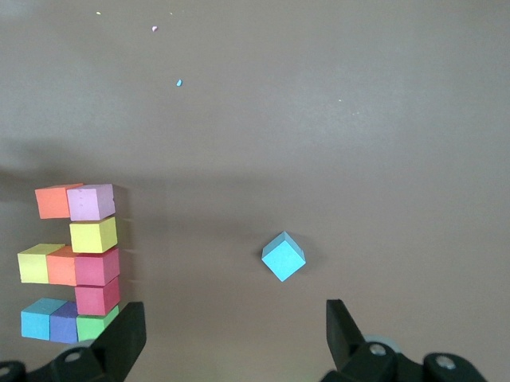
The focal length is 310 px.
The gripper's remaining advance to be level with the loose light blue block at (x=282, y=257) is 0.393m.
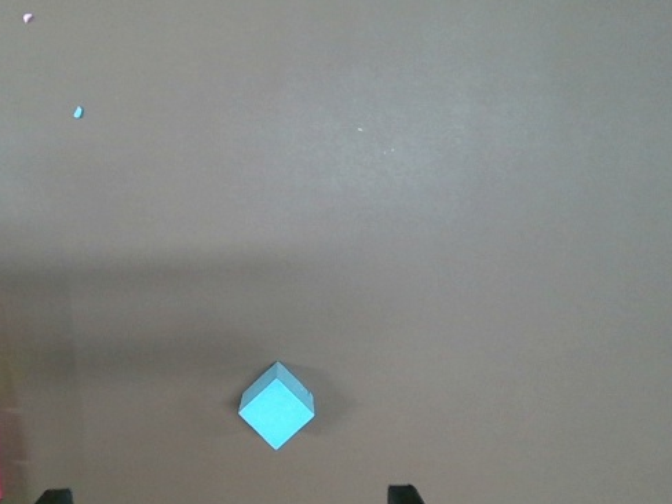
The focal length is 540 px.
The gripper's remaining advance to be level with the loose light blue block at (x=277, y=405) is 0.392m.
